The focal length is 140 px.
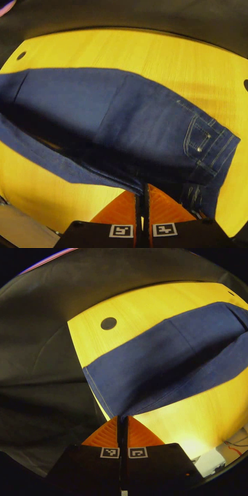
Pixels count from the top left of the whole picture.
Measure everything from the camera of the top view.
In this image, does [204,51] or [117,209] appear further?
[204,51]

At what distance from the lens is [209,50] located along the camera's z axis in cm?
29.8

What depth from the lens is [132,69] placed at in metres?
0.29

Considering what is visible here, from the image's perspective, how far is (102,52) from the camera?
0.31 metres

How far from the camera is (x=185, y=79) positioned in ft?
0.92

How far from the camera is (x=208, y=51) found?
298 mm

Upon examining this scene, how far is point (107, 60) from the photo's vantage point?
305mm

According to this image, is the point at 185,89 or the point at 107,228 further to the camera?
the point at 185,89

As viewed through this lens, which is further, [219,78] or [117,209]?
[219,78]

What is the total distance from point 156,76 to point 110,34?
223mm

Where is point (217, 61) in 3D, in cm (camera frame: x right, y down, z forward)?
(26.1, -21.2, 29.1)

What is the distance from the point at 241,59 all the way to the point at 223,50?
0.08 metres

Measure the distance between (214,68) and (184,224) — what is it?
0.39 m

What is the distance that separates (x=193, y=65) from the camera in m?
0.29

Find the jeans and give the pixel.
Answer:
(123,112)

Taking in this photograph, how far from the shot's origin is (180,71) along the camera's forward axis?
286 mm

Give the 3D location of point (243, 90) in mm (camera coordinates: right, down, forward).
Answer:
(320, -110, 260)

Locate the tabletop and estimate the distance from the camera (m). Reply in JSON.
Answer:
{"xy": [145, 52], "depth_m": 0.307}

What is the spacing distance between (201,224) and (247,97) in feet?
1.25
